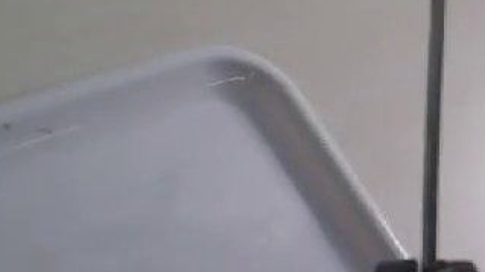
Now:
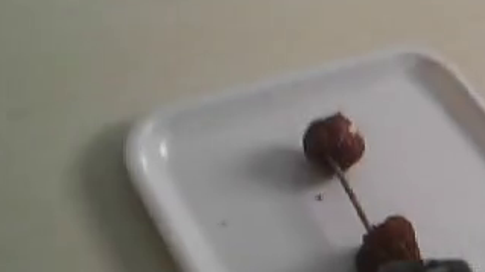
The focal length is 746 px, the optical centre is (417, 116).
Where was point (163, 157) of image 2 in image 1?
out of view
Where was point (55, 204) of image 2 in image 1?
out of view
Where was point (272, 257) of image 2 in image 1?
out of view
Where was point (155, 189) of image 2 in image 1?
out of view
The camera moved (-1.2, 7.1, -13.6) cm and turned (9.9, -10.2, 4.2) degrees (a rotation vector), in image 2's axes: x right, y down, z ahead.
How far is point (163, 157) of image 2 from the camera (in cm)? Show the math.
In image 1: out of view, so can't triangulate
Estimated depth: about 32.3 cm
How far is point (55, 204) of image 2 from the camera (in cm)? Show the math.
In image 1: out of view, so can't triangulate
Estimated depth: about 29.3 cm
